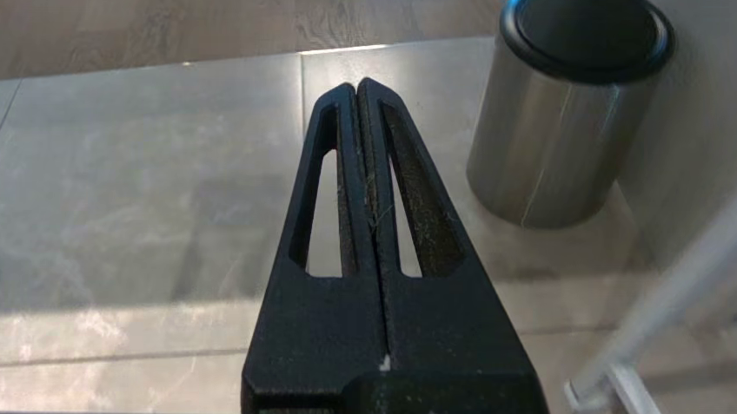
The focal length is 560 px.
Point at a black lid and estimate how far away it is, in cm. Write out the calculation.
Pixel: (587, 30)
Endpoints: (501, 24), (672, 39)
Span in pixels = sqrt((672 - 501)^2 + (39 - 24)^2) = 172 px
Physical span: about 19.7 cm
Distance = focal length * physical span / span in pixels = 560 * 19.7 / 172 = 64.1 cm
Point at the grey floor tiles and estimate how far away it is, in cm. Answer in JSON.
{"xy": [120, 172], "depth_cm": 96.7}
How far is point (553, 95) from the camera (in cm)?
65.7
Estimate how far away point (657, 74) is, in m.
0.635
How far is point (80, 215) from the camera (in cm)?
91.4
